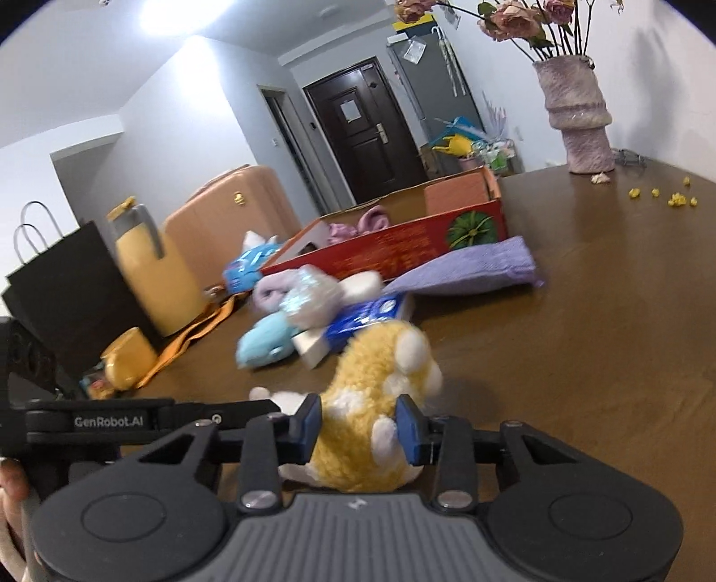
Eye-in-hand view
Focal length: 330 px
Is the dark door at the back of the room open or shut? Shut
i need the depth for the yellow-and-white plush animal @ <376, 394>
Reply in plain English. The camera is separated from the yellow-and-white plush animal @ <376, 394> by 14.0 centimeters.
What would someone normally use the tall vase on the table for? Holding and displaying flowers
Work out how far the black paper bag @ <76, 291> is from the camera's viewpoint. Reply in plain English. The scene depth at the black paper bag @ <76, 291> is 48.4 centimeters.
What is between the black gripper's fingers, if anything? A fluffy yellow-and-white plush toy
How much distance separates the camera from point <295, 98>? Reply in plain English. Point <295, 98> lies at roughly 380.5 centimeters from the camera.
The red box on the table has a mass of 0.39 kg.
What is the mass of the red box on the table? 0.39 kg
